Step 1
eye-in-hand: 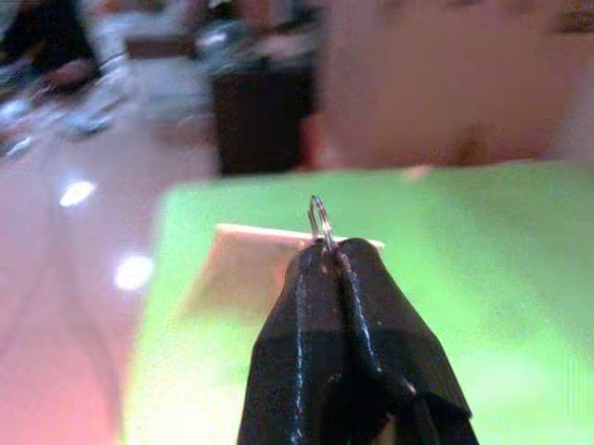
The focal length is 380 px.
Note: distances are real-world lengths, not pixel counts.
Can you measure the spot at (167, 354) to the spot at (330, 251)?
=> I get 251 millimetres.
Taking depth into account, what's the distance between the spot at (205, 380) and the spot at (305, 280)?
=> Around 238 millimetres.
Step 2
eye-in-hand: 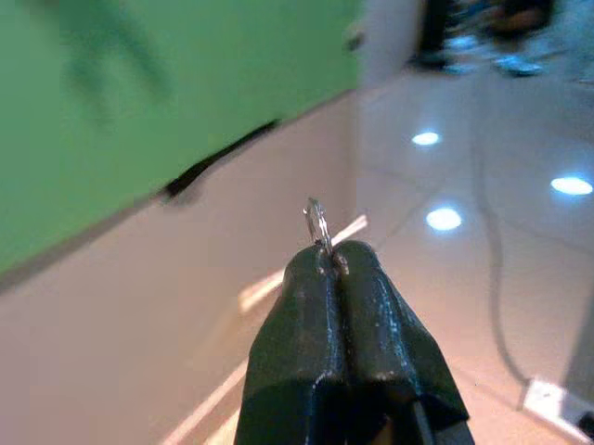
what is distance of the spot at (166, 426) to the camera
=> I'd estimate 552 millimetres.
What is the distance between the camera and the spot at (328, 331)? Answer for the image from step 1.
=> Maybe 61 millimetres.
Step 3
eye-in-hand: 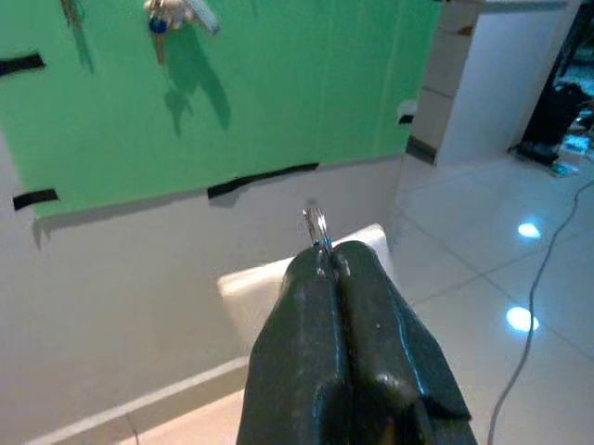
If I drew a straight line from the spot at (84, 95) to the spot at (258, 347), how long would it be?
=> They're about 432 millimetres apart.
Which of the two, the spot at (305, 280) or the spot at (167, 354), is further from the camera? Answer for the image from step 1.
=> The spot at (167, 354), by depth.
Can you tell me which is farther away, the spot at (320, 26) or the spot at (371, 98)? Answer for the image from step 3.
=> The spot at (371, 98) sits farther back.
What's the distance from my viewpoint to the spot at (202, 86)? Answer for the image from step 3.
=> Looks like 452 millimetres.
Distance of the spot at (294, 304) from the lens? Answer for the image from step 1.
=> Approximately 67 millimetres.
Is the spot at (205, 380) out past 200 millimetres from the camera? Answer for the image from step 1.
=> Yes
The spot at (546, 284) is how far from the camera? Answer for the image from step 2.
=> It's 855 millimetres away.
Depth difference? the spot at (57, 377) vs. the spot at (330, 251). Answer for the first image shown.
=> That's about 708 millimetres.
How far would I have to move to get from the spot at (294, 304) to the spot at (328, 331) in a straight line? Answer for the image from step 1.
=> I'd say 9 millimetres.
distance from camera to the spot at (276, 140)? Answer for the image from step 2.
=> Looks like 449 millimetres.
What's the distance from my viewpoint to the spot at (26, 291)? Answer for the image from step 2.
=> 292 millimetres from the camera.
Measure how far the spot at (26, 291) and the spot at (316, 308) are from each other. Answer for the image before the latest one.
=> About 315 millimetres.
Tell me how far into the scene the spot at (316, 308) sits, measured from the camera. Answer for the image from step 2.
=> Depth: 66 millimetres.
